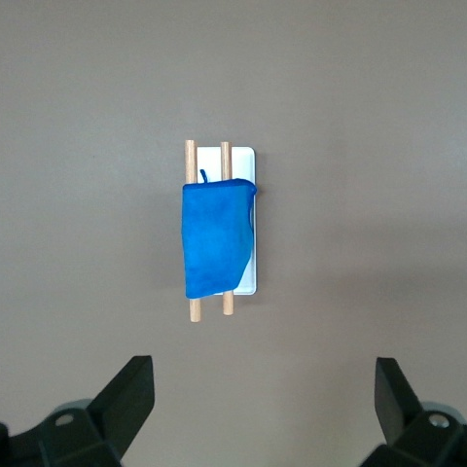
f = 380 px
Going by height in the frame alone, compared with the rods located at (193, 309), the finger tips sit lower.
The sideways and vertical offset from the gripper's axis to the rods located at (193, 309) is 121 mm to the left and 68 mm down.
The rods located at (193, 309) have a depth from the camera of 517 mm.
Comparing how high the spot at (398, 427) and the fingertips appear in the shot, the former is lower.
